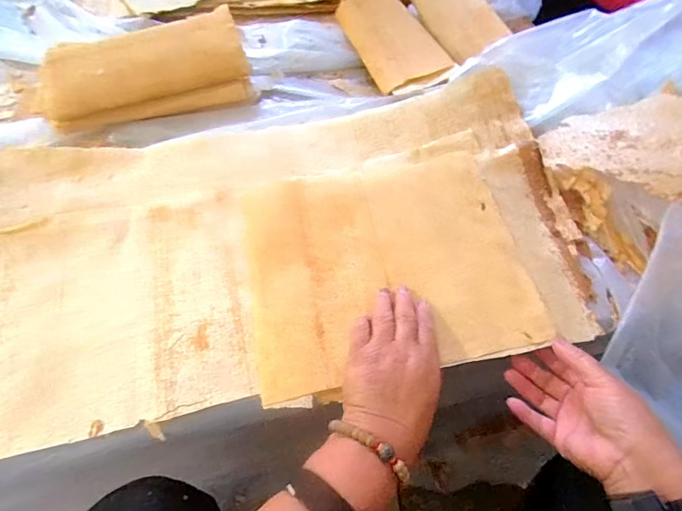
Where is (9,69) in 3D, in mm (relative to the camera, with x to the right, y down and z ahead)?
(-553, -311, 679)

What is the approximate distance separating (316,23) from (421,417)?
685 millimetres

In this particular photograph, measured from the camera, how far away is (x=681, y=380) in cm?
40.7

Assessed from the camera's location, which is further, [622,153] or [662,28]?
[662,28]

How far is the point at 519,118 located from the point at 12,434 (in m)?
0.666

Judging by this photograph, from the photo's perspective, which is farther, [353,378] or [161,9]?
[161,9]

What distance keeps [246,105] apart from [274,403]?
1.433 feet

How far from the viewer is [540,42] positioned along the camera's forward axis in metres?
0.557

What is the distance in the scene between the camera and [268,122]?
1.884 ft

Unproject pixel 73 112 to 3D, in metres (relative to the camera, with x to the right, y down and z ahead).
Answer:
(-0.365, -0.195, 0.555)

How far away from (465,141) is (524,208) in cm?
11.9

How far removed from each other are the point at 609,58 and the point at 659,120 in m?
0.130

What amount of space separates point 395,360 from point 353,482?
3.98 inches

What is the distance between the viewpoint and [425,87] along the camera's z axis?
0.578 meters

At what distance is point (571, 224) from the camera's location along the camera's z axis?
485mm

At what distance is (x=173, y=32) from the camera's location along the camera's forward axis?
570mm

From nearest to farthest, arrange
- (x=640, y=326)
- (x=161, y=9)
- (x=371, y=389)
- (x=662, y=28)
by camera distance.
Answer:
(x=371, y=389)
(x=640, y=326)
(x=662, y=28)
(x=161, y=9)

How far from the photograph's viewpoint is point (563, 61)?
546 millimetres

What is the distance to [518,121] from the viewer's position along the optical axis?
0.537 m

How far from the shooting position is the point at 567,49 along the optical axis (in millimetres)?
544

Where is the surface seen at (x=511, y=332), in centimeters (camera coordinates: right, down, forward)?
(17.9, 8.0, 41.5)

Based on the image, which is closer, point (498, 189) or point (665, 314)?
point (665, 314)

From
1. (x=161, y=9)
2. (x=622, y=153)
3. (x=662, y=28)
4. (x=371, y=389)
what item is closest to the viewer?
(x=371, y=389)
